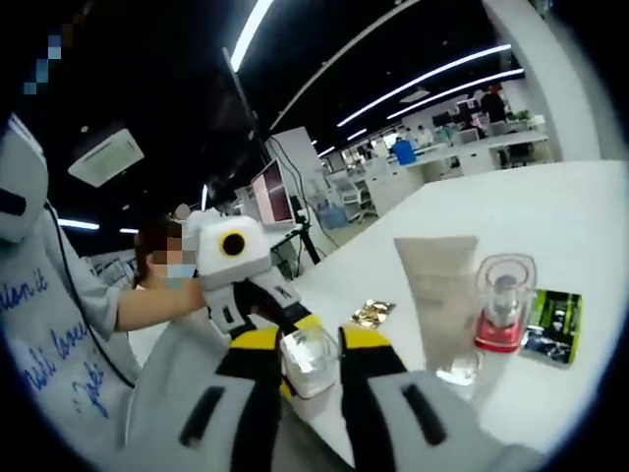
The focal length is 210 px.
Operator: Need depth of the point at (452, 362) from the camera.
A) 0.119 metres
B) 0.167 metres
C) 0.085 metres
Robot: C
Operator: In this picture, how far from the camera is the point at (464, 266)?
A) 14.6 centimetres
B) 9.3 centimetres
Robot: B
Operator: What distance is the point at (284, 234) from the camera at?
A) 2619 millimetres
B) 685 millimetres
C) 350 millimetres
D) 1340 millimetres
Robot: B
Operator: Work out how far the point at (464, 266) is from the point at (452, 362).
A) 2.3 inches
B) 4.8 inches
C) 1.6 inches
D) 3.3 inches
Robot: A
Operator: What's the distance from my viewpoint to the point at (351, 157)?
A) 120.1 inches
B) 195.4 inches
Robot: B
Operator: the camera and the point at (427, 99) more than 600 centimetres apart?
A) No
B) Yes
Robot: A
